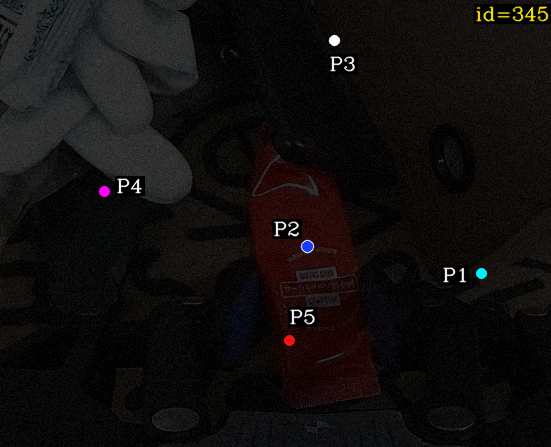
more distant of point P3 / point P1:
point P3
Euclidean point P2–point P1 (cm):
7.7
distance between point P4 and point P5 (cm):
8.2
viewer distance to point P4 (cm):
16.0
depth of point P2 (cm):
16.4
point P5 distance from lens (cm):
15.1
